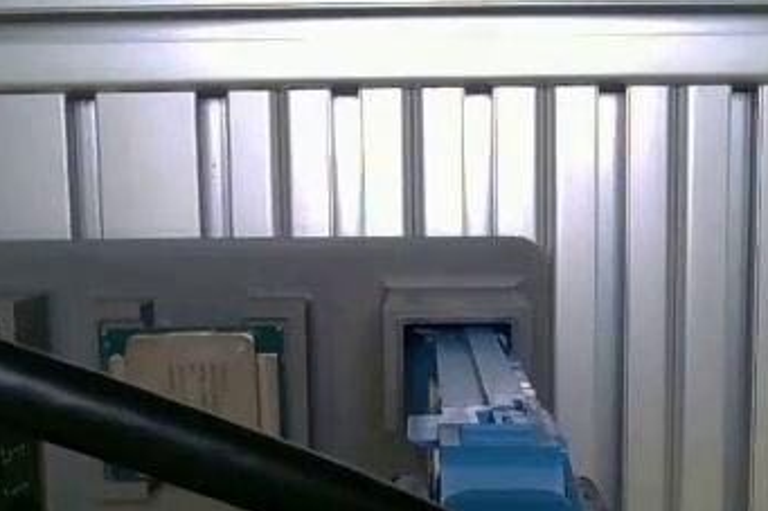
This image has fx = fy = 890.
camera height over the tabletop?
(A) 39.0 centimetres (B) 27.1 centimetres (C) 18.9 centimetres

(B) 27.1 centimetres

